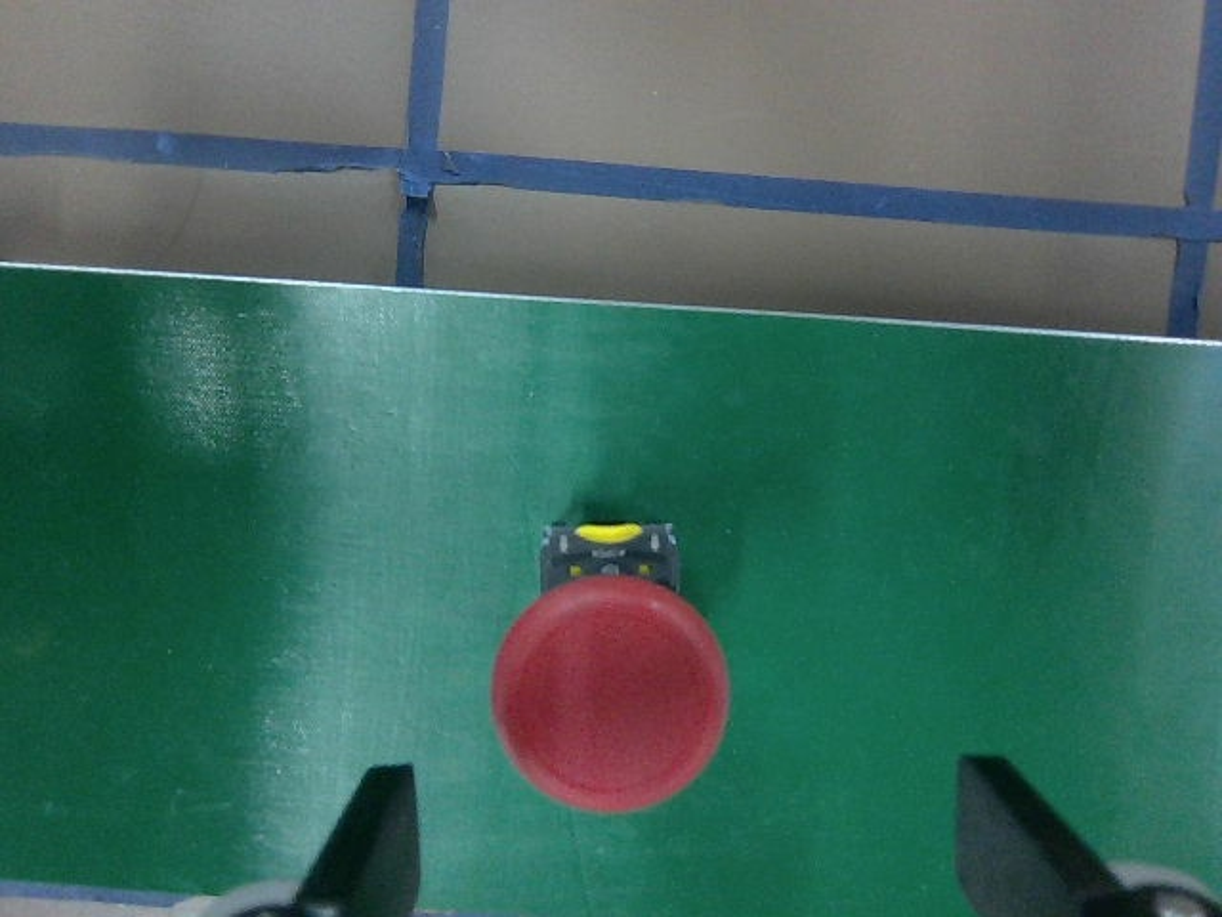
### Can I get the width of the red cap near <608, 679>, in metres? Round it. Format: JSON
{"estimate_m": 0.05}

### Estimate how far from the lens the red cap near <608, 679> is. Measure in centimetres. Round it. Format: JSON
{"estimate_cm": 18}

